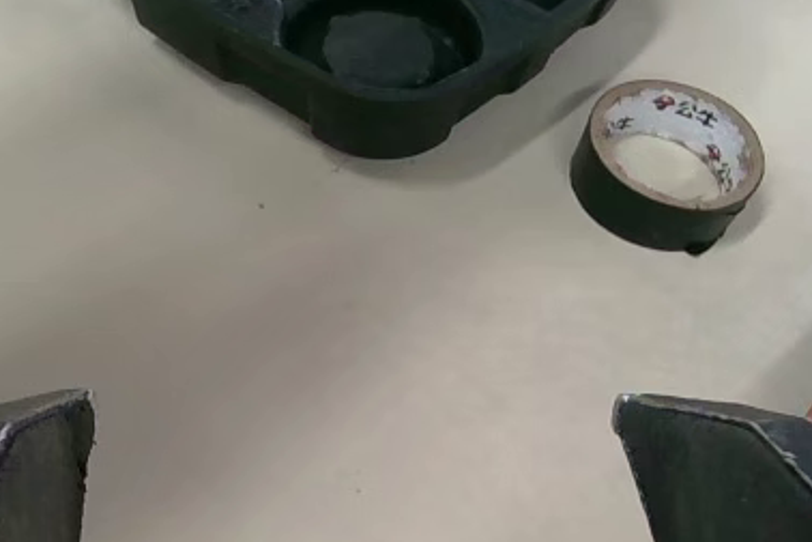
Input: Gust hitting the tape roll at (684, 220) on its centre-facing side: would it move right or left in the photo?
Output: Right.
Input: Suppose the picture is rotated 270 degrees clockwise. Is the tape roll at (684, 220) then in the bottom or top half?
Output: Top.
